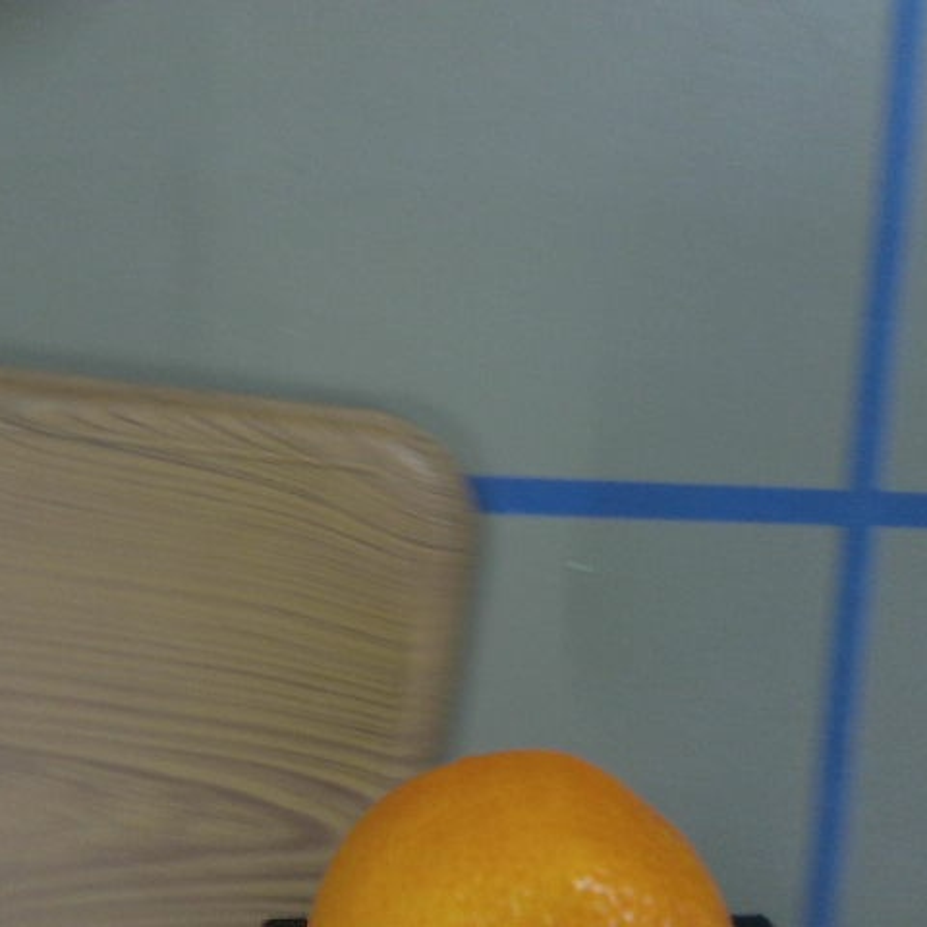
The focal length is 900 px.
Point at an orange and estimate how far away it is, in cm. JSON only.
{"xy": [514, 839], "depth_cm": 13.3}
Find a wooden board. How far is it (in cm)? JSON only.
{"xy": [145, 626], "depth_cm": 21.3}
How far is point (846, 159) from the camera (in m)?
0.248
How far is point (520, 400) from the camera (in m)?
0.236
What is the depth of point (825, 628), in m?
0.249
